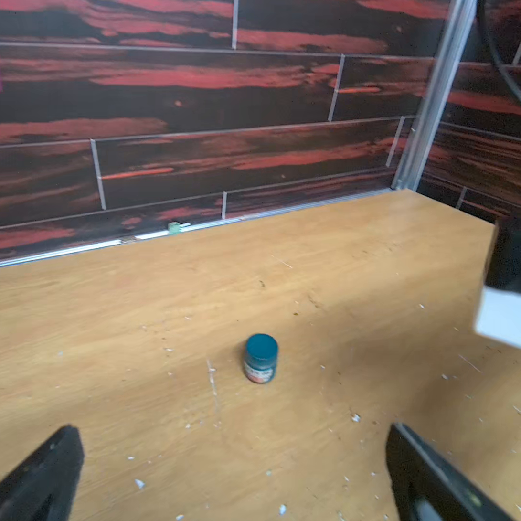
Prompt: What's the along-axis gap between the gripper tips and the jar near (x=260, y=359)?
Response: 16 cm

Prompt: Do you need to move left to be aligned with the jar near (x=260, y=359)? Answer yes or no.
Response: no

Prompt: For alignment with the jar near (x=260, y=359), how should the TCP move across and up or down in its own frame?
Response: right: 3 cm, down: 13 cm

